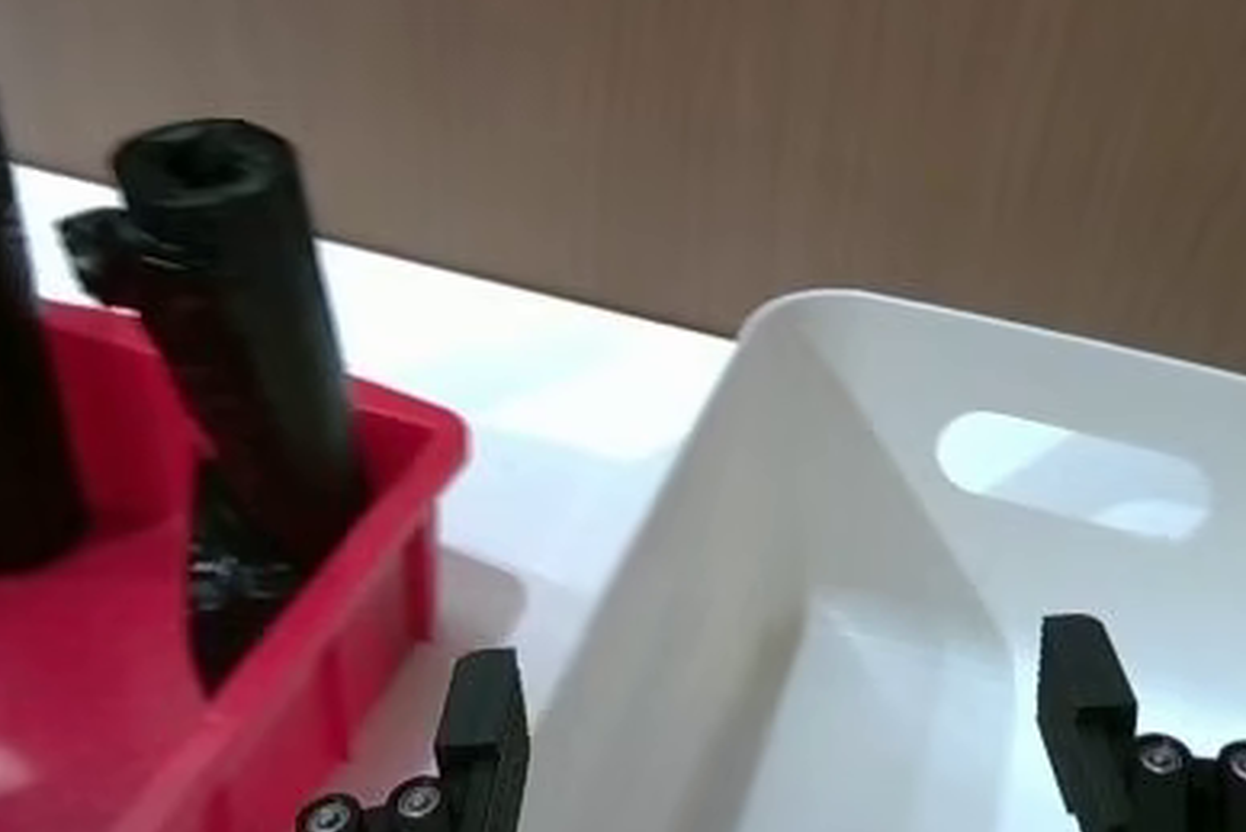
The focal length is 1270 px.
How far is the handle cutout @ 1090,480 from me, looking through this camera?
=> The handle cutout @ 1090,480 appears at a camera distance of 371 mm.
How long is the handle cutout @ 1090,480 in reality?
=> At its longest, the handle cutout @ 1090,480 measures roughly 80 mm.
